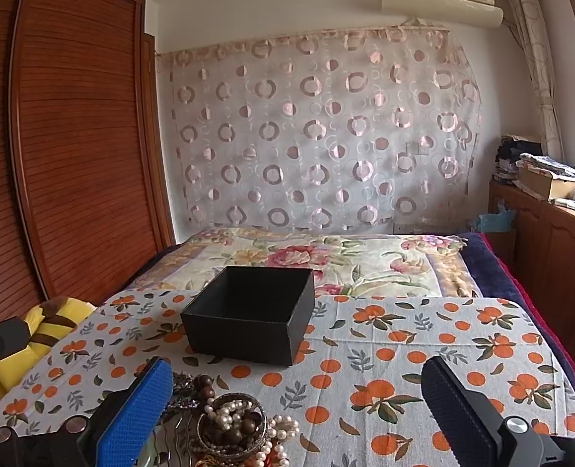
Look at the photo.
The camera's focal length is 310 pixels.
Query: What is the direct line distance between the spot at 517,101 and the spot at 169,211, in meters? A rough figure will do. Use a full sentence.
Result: A string stretched from the spot at 517,101 to the spot at 169,211 would measure 2.9 m.
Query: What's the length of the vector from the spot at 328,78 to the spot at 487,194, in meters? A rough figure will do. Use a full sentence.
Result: The spot at 328,78 and the spot at 487,194 are 1.4 m apart.
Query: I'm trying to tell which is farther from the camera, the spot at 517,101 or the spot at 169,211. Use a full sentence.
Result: Of the two, the spot at 517,101 and the spot at 169,211, the farther is the spot at 169,211.
